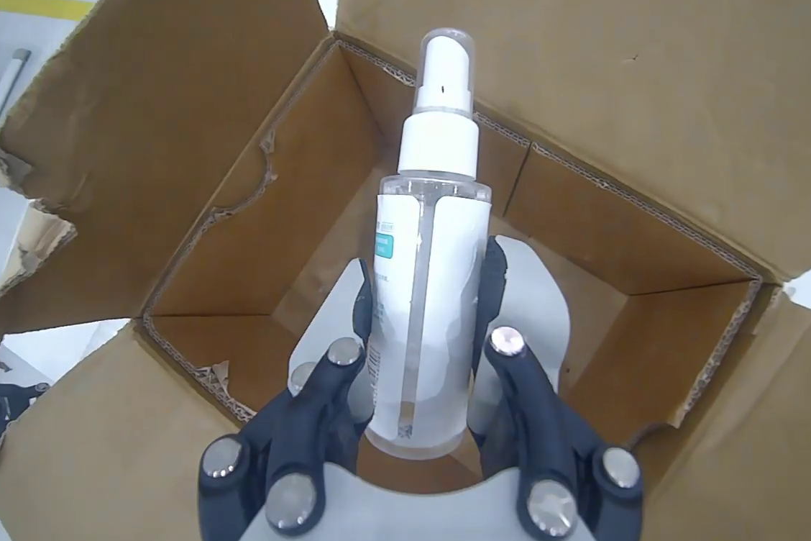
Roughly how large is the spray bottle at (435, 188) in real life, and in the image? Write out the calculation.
Physical size ~ 15.0 cm
Opposite edges: (405, 457), (454, 30)
Size in pixels = sqrt((454 - 405)**2 + (457 - 30)**2) = 430 px
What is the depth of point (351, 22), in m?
0.202
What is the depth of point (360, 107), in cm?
28.4
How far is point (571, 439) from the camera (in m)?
0.073
